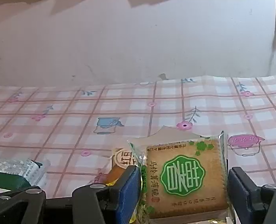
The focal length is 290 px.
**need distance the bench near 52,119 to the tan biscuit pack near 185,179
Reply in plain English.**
Straight-line distance, the bench near 52,119 to the tan biscuit pack near 185,179: 523 mm.

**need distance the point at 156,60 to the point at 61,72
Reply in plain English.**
Straight-line distance, the point at 156,60 to the point at 61,72: 417 mm.

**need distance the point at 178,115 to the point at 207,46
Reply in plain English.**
Straight-line distance, the point at 178,115 to the point at 207,46: 658 mm.

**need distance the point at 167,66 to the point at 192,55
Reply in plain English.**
Straight-line distance, the point at 167,66 to the point at 192,55: 114 mm.

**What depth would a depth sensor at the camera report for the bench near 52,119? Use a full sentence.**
The range from the camera to the bench near 52,119 is 609 mm.

